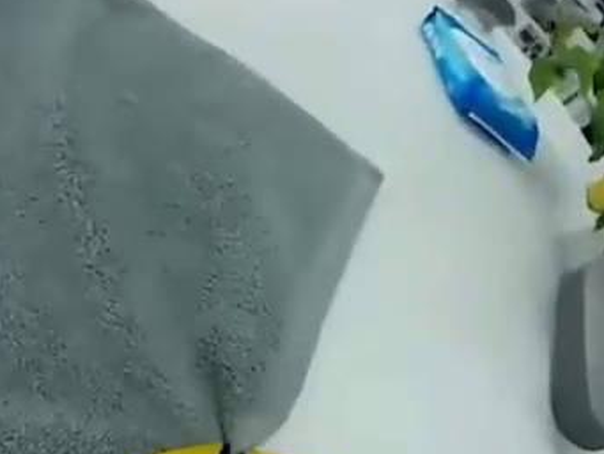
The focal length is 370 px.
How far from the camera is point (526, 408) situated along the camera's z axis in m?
0.137

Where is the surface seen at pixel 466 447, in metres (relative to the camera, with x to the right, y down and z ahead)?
(0.072, 0.085, 0.122)

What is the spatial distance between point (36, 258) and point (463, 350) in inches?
7.24

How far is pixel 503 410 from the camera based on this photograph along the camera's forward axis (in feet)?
0.449

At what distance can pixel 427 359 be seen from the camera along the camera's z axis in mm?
159

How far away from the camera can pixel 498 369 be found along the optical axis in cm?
15.6

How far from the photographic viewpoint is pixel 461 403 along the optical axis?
0.461 ft

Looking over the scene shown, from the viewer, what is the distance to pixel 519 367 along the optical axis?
157 millimetres

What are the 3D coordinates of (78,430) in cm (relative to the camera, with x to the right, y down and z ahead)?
(-5.8, 5.4, 7.6)

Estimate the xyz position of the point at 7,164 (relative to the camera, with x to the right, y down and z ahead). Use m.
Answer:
(-0.097, -0.025, 0.096)

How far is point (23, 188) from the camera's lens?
97 millimetres

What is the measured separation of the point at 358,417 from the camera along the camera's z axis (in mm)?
133

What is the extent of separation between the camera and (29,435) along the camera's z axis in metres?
0.067
